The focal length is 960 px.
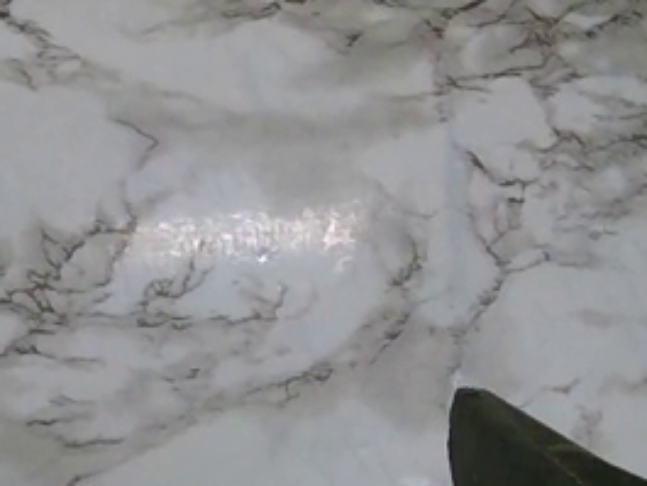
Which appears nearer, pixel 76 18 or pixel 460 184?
pixel 76 18

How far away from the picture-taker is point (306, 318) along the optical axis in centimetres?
32.4

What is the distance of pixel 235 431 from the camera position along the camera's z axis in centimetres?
30.8

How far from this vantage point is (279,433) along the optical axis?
31.5 cm

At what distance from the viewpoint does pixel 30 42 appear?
29.5 cm

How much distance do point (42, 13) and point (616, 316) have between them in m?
0.238

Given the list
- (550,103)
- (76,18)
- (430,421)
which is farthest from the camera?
(550,103)

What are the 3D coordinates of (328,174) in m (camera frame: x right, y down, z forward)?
(0.001, -0.023, 0.334)

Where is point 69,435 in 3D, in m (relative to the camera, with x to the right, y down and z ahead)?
(-0.078, 0.059, 0.285)

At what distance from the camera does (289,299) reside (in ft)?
1.056

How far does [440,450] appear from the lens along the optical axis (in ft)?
1.114

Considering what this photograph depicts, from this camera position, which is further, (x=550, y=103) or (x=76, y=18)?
(x=550, y=103)

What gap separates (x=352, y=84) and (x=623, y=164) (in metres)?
0.119

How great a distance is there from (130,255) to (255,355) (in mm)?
53

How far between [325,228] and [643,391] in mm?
146

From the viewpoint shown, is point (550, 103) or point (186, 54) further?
point (550, 103)

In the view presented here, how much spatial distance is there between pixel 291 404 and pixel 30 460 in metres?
0.088

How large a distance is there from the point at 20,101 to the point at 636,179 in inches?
9.37

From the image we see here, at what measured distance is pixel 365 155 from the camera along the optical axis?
0.341 m

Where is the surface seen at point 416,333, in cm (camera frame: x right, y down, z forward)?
(3.2, 3.2, 34.1)

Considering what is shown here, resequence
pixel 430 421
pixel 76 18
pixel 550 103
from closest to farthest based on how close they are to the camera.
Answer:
pixel 76 18
pixel 430 421
pixel 550 103

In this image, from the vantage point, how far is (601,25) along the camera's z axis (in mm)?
393

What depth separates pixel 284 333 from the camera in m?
0.320
